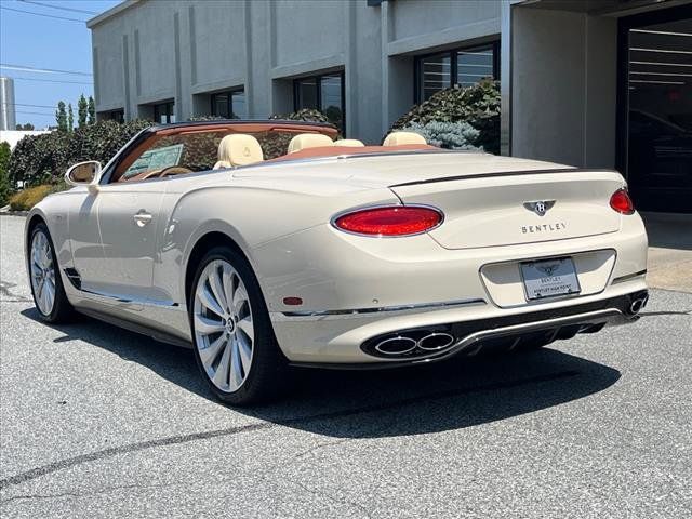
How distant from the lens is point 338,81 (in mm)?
19109

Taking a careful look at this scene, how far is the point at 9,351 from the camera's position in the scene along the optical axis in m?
5.86

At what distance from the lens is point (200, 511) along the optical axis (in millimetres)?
3160

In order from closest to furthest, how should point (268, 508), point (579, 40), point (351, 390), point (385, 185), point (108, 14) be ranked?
point (268, 508), point (385, 185), point (351, 390), point (579, 40), point (108, 14)

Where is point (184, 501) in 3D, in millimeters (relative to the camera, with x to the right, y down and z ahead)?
(-610, 911, 3264)

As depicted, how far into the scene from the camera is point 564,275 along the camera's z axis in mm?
3977

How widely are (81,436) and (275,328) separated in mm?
1063

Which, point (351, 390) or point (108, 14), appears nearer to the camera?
point (351, 390)

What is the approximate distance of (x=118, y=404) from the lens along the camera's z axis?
14.9 feet

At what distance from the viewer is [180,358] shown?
5.56m

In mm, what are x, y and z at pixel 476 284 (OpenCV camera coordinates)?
(563, 110, 3740)

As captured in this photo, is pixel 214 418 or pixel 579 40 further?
pixel 579 40

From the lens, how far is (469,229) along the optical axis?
12.5ft

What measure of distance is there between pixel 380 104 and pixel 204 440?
44.5 feet

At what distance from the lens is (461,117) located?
12820mm

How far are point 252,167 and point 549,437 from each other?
81.2 inches

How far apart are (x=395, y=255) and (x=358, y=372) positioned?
1.43 m

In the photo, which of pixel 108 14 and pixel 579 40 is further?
pixel 108 14

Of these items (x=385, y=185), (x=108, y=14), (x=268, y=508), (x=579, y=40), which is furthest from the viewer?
(x=108, y=14)

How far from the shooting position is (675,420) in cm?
400

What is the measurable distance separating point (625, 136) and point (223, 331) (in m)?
10.5

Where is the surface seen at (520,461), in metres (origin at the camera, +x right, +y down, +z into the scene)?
(0.71, 0.82, 3.51)

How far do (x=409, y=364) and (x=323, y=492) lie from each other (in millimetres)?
727
